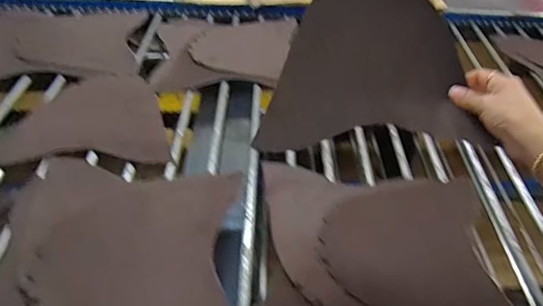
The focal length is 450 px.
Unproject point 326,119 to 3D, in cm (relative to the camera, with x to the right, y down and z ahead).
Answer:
(6.2, -3.8, 49.6)

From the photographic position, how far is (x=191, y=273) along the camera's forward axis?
1.756ft

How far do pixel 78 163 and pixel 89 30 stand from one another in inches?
15.82

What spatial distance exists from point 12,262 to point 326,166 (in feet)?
1.31

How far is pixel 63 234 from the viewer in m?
0.57

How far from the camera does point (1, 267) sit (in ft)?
1.77

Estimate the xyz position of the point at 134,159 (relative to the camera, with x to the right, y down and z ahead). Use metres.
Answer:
(-0.193, 0.008, 0.672)

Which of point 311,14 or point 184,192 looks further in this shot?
point 184,192

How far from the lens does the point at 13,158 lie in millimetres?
687

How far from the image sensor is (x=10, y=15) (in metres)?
0.99

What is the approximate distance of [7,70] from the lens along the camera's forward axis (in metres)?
0.85

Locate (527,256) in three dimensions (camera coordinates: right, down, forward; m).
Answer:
(0.317, 0.129, 0.526)

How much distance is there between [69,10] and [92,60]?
0.746 ft

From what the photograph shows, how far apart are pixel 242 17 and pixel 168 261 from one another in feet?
2.12

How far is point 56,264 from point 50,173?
0.518ft

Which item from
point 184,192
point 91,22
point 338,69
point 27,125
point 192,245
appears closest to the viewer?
point 338,69

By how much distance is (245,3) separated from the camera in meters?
1.03

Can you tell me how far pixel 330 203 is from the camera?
23.64 inches

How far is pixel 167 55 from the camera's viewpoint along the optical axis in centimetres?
87.5

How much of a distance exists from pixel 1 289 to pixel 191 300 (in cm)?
19.4

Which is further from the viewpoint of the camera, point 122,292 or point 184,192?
point 184,192

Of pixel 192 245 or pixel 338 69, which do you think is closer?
pixel 338 69

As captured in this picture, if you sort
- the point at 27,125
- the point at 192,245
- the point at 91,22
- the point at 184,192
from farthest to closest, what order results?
the point at 91,22
the point at 27,125
the point at 184,192
the point at 192,245
